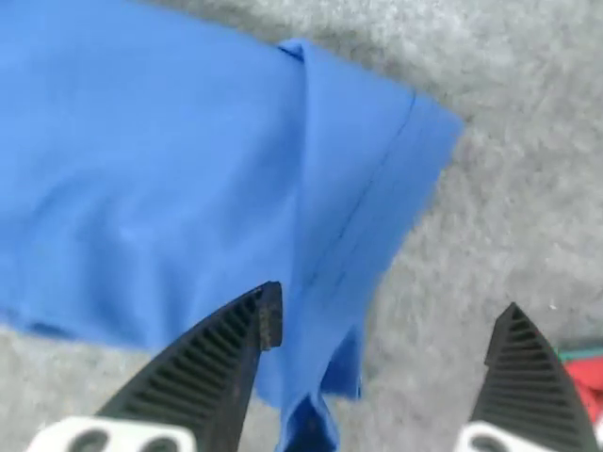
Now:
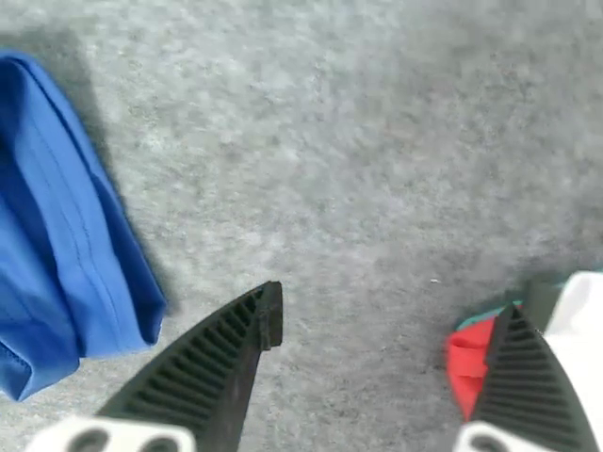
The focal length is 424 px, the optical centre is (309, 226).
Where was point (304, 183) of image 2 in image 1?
[471, 170]
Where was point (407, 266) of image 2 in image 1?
[533, 284]
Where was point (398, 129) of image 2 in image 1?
[582, 142]
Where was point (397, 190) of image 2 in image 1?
[554, 204]
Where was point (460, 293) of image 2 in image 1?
[568, 323]
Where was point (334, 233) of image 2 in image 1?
[478, 230]
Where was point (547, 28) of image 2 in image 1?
out of view
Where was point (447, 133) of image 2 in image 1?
out of view
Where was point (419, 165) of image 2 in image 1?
[586, 185]
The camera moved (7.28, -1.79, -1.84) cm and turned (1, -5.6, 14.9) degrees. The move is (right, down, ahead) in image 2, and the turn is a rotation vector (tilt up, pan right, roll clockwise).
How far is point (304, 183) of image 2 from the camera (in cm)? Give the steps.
Match in image 1: (471, 170)
Lens distortion: small
Without the rotation = (471, 170) rotated by (-1, 5.6, -14.9) degrees = (499, 129)
Disparity in x = 499 - 304 = 195 px
Pixels from centre = 499 - 309 = 190 px
Depth = (focal length * move right - pixels from centre * move ahead) / disparity = (424 * 7.28 - 190 * (-1.84)) / 195 = (3086.72 - (-349.6)) / 195 = 3436.32 / 195 = 17.6 cm
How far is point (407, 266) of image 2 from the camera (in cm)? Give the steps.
Match in image 1: (533, 284)
Lens distortion: small
Without the rotation = (533, 284) rotated by (-1, 5.6, -14.9) degrees = (598, 226)
Disparity in x = 598 - 407 = 191 px
Pixels from centre = 598 - 309 = 289 px
Depth = (focal length * move right - pixels from centre * move ahead) / disparity = (424 * 7.28 - 289 * (-1.84)) / 191 = (3086.72 - (-531.76)) / 191 = 3618.48 / 191 = 18.9 cm
